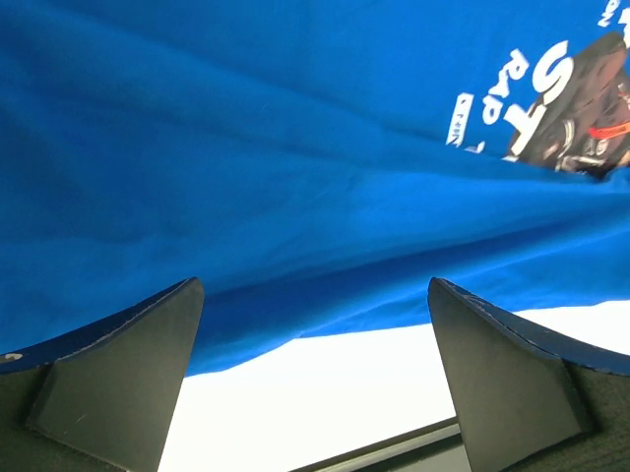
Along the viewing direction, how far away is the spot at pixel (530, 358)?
That's 78 millimetres.
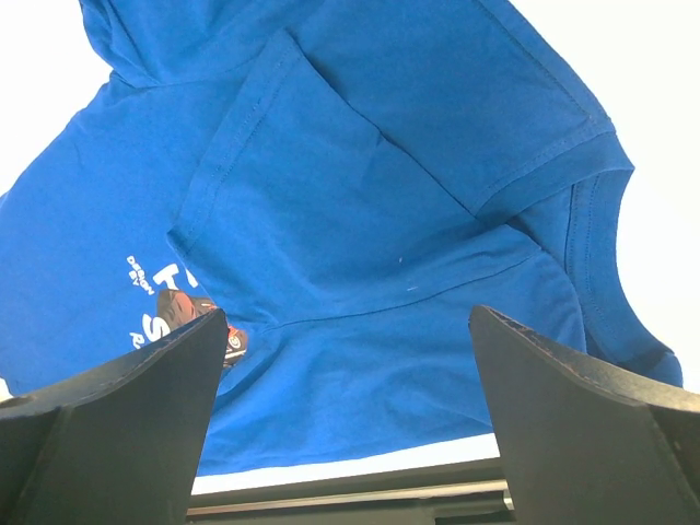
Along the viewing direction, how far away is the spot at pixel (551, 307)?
That's 234 millimetres.
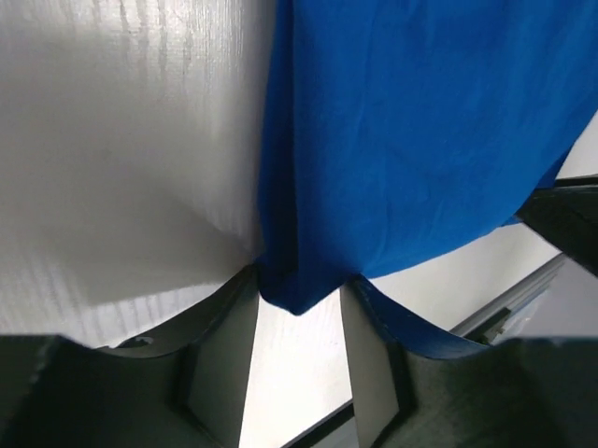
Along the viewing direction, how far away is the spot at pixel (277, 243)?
That's 134 millimetres.
